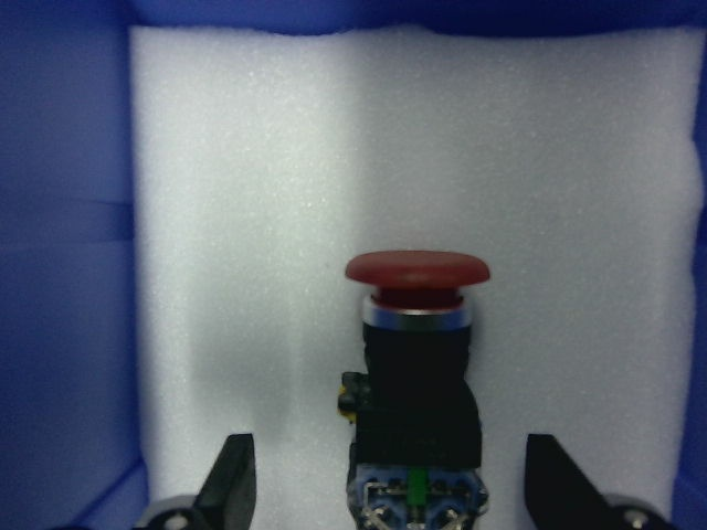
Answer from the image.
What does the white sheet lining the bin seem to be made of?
Soft foam

How far from the camera would you say the surface at <527, 337> is?
16.0 centimeters.

Estimate the real-world distance between the surface at <287, 288> and the surface at <593, 367>.
9.9 centimeters.

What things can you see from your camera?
A red mushroom-head push button switch, white padding, a blue bin, two dark gripper fingers

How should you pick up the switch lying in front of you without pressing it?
Grip its black body from both sides

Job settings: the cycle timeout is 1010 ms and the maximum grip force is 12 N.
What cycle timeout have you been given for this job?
The cycle timeout is 1010 ms.

